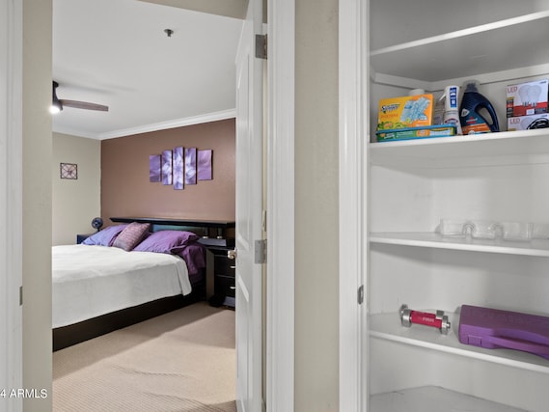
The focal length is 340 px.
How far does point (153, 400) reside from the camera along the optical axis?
2.27 meters

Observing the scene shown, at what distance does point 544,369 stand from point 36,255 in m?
1.73

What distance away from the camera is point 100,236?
4.99 meters

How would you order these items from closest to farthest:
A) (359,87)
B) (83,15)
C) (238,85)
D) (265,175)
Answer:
(359,87), (265,175), (238,85), (83,15)

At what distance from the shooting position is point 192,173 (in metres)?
4.95

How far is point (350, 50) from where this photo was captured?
42.4 inches

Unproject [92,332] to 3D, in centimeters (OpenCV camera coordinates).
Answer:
(-179, 124, 338)

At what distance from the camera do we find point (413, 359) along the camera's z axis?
1.44 metres

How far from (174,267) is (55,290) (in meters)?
1.26

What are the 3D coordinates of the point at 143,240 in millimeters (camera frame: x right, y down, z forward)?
(-1821, 484, 4754)

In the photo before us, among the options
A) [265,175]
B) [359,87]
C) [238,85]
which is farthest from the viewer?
[238,85]

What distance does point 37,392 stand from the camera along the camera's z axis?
1.29m

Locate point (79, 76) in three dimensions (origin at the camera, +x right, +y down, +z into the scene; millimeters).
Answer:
(-1929, -1283, 3414)

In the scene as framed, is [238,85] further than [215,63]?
No

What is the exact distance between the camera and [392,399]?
1.35 metres

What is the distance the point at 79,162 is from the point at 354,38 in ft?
19.3

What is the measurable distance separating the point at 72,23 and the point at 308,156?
2267 mm

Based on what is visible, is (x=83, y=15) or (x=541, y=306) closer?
(x=541, y=306)

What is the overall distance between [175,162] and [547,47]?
15.4 feet

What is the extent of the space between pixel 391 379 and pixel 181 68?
301cm

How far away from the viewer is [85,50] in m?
2.84

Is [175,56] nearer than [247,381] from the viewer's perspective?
No

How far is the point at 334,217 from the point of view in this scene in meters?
1.14
